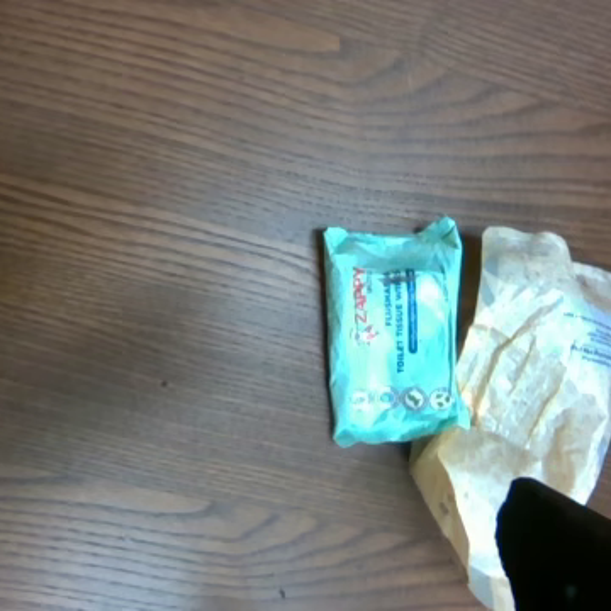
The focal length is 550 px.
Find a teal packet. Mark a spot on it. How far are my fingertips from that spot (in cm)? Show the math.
Where the fingertips would meet: pixel (228, 502), depth ≈ 9.5 cm
Teal packet: pixel (391, 272), depth ≈ 30.6 cm
Ahead = object depth − fingertip depth = 30.6 − 9.5 = 21.1 cm
Right of the fingertips ≈ 8.8 cm
Down from the fingertips ≈ -5.3 cm
Straight-line distance = √(ahead² + right² + down²) = √(21.1² + 8.8² + (-5.3)²) = 23.5 cm
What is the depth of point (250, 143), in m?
0.32
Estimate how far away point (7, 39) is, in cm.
29.6
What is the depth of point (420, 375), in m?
0.31
